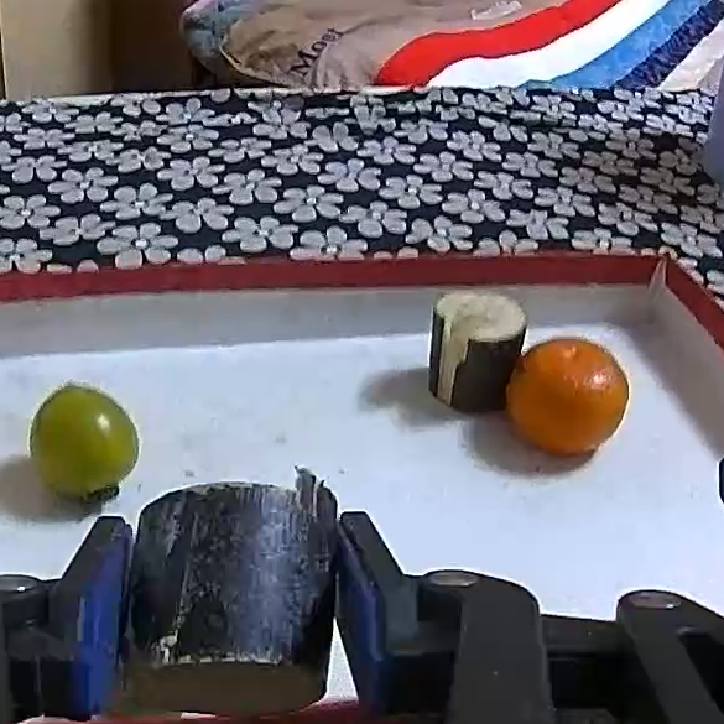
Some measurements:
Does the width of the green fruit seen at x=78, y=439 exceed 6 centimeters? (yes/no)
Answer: No
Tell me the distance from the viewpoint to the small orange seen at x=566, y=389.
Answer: Depth: 30.3 centimeters.
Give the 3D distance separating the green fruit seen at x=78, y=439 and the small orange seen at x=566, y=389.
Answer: Straight line: 16.3 centimeters.
